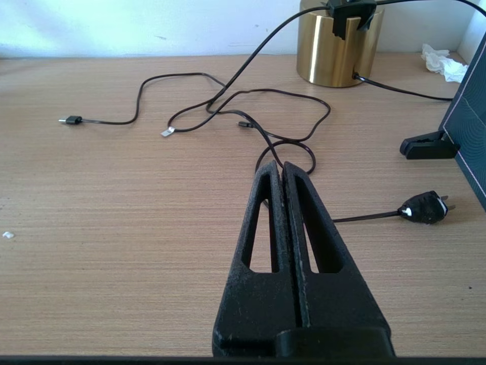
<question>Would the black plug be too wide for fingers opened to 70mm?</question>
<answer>no</answer>
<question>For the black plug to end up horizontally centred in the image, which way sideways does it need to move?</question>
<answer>left</answer>
